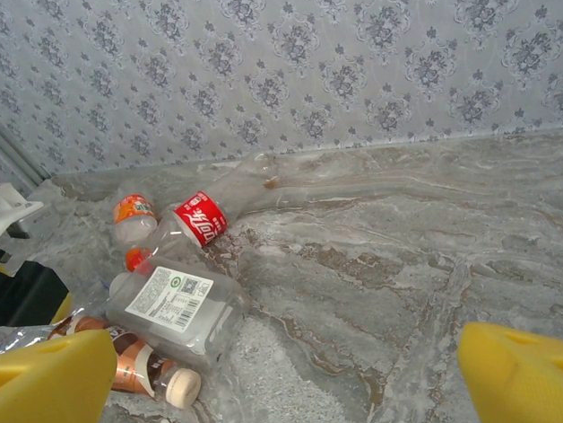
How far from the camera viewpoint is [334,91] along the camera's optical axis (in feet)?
1.691

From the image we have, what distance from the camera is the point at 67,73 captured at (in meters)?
0.594

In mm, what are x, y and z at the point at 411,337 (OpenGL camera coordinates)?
(121, -116, -323)

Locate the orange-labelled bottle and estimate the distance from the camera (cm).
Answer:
(134, 215), 49.5 cm

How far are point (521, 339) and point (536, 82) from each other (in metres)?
0.501

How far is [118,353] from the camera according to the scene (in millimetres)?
337

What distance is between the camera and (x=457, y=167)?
459 millimetres

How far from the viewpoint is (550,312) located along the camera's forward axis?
0.305m

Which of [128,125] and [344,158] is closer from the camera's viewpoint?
[344,158]

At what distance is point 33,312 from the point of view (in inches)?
13.02

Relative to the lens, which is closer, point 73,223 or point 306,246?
point 306,246

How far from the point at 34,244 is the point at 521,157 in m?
0.757

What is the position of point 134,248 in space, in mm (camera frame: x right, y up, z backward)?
(-197, -49, -471)

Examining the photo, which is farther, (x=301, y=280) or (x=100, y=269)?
(x=100, y=269)

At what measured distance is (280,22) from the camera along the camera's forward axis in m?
0.463

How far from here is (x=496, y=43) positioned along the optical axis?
0.426 metres

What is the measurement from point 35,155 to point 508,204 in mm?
895

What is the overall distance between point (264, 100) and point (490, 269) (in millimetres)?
391
